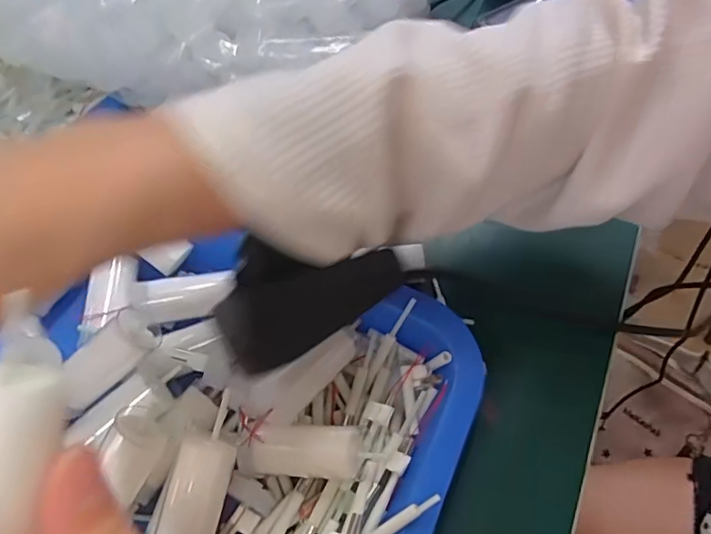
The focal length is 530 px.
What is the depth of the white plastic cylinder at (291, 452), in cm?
21.7
